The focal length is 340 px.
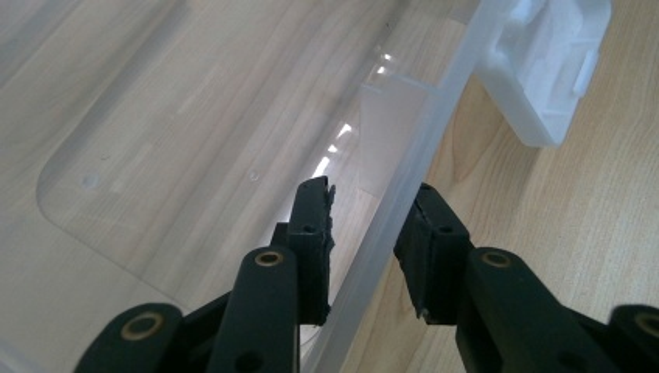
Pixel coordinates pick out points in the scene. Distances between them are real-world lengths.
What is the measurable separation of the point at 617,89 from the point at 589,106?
0.02m

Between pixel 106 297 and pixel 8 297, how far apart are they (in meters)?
0.05

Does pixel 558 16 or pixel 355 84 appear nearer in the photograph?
pixel 558 16

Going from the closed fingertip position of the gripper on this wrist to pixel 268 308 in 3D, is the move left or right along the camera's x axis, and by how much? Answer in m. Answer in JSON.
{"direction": "left", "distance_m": 0.020}

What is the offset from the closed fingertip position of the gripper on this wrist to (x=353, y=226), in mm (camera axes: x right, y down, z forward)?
(2, 12, 57)

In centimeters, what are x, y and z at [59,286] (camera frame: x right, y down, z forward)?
(-13.6, 5.1, 16.9)

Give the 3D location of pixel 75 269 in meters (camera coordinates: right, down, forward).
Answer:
(-0.130, 0.042, 0.171)

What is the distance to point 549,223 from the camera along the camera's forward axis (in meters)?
0.17

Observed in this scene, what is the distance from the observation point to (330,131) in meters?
0.19

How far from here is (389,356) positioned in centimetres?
15.3

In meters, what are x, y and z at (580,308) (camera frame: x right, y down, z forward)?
(0.115, 0.056, 0.154)

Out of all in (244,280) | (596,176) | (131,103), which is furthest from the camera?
(131,103)

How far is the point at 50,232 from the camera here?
0.18 m

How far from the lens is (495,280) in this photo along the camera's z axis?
6.5cm

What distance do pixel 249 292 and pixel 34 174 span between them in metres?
0.20

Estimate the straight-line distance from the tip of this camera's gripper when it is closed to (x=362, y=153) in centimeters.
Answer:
7.3

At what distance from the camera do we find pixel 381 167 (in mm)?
178

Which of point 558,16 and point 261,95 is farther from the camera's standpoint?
point 261,95

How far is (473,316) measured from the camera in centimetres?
7.0

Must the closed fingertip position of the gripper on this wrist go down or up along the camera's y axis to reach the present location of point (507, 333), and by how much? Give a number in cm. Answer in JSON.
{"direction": "down", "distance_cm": 1.6}

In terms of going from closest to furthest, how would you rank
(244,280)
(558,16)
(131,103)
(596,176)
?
(244,280), (558,16), (596,176), (131,103)

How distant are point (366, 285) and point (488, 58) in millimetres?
69

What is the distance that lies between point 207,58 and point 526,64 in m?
0.17

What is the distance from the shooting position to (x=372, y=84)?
192 millimetres

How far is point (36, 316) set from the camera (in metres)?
0.17

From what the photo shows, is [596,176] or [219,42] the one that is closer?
[596,176]

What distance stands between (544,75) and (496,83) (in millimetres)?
32
